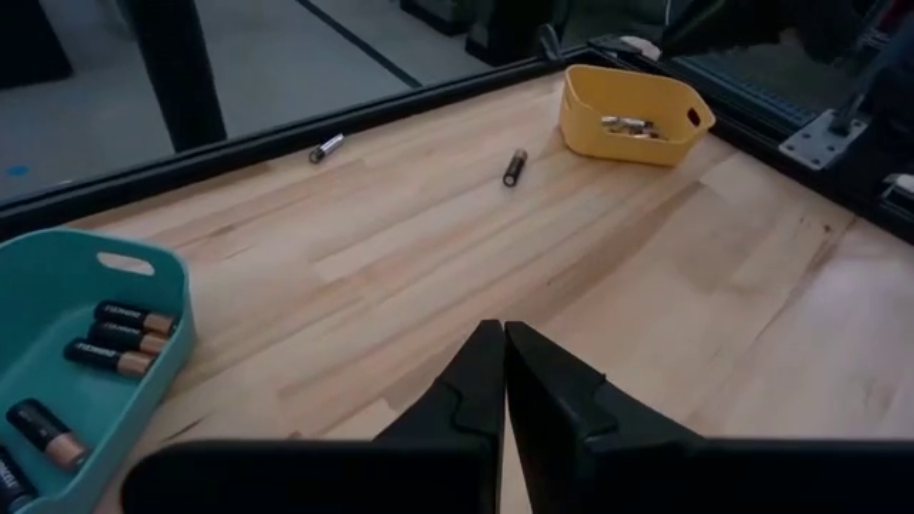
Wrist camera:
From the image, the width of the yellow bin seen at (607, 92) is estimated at 15.4 centimeters.
